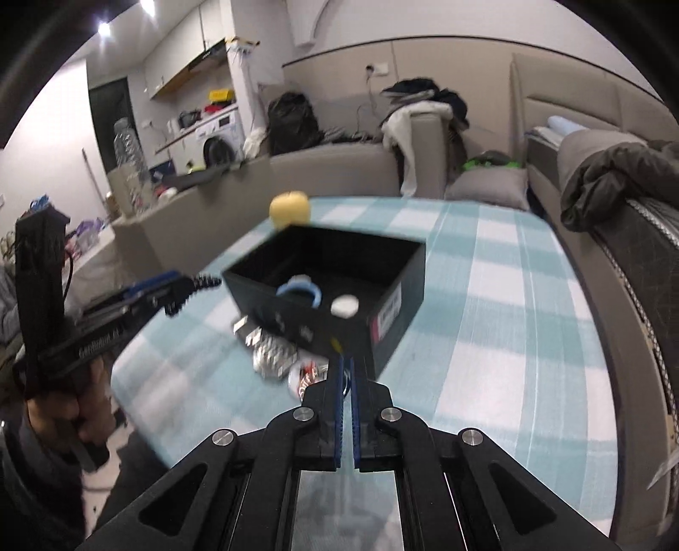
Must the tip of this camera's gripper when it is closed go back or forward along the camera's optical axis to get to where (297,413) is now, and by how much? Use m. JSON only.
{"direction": "back", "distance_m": 0.051}

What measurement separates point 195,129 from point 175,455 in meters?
2.690

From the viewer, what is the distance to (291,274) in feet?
1.090

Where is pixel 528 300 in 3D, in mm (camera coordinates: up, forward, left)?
(-7, 249, -207)

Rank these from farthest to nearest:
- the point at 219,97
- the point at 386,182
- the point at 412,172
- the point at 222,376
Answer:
the point at 219,97 → the point at 386,182 → the point at 412,172 → the point at 222,376

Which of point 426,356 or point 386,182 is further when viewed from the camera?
point 386,182

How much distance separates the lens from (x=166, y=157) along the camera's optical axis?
2.156 m

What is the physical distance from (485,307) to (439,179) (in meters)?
1.210

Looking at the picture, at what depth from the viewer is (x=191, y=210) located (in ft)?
1.394

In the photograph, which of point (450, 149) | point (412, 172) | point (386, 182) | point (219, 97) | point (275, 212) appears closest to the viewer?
point (275, 212)

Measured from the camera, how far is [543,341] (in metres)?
0.203

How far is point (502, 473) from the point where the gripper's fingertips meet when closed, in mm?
92

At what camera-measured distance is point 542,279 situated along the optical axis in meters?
0.270

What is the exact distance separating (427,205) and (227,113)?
2035mm

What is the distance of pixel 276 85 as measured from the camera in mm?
1492

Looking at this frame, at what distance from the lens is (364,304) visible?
282 millimetres

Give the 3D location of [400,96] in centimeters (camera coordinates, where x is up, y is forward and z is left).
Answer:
(110.7, 114.0, -29.9)

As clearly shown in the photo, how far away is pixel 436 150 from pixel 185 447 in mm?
1427

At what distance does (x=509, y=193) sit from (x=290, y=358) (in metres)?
1.381

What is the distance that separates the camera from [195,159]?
1.988 m

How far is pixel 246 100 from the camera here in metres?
1.482

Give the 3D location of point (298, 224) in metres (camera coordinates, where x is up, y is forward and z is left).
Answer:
(0.084, 0.306, 0.060)

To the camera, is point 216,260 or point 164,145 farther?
point 164,145

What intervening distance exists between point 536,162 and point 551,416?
1549 mm

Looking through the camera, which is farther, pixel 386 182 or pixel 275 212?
pixel 386 182

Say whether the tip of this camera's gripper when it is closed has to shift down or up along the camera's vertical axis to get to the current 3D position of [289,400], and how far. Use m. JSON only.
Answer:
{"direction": "down", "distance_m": 0.054}

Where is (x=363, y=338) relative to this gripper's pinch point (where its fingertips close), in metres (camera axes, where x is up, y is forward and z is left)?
(0.006, 0.048, -0.010)
